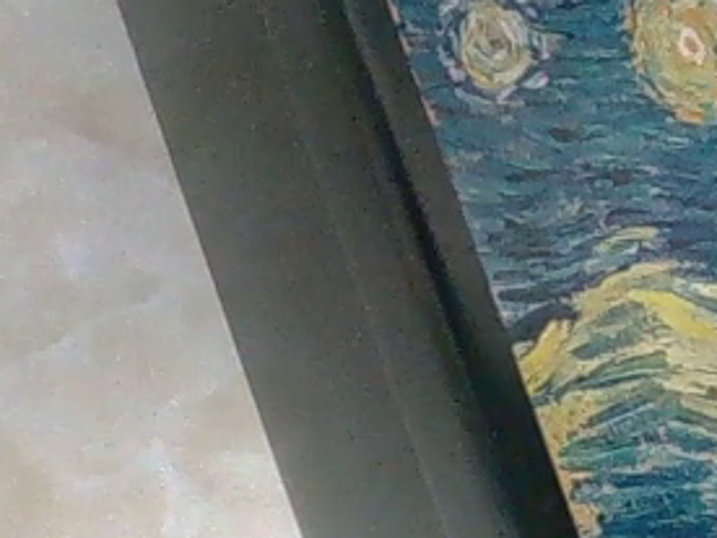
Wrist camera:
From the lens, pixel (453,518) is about 95 mm away.
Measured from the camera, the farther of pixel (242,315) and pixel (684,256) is pixel (242,315).
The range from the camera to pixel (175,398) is 162 mm.
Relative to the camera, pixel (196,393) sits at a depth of 163 mm.
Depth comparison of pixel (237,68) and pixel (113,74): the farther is pixel (113,74).
